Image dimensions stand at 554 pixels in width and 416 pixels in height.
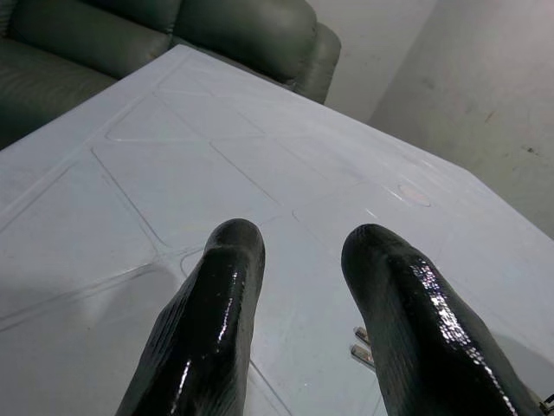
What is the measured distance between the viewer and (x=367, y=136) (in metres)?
0.693

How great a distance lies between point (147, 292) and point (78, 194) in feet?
0.242

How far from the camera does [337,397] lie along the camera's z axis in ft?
0.470

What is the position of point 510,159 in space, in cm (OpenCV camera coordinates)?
(65.6, -13.8, 100.3)

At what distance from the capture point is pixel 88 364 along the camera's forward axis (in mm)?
113

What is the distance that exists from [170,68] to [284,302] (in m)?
0.428

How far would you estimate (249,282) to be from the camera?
76 mm

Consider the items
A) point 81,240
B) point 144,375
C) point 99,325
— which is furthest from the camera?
point 81,240

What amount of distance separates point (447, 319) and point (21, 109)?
106.5 cm

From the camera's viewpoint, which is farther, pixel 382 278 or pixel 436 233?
pixel 436 233

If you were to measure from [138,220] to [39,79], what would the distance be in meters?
0.972

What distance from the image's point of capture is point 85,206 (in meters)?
0.176

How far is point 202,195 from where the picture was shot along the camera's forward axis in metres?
0.236

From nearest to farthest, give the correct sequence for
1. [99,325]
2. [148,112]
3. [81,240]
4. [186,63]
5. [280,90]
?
1. [99,325]
2. [81,240]
3. [148,112]
4. [186,63]
5. [280,90]

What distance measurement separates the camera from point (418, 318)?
0.209ft

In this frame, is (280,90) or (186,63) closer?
(186,63)

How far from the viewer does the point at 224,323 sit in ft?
0.200

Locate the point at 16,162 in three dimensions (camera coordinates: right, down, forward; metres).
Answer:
(-0.140, -0.023, 0.182)

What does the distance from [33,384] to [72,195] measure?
0.103 metres

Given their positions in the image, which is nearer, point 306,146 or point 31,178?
point 31,178

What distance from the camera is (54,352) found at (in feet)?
0.365

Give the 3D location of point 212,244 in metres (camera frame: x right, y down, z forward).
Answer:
(-0.017, 0.009, 0.085)

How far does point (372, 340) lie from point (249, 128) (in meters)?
0.353
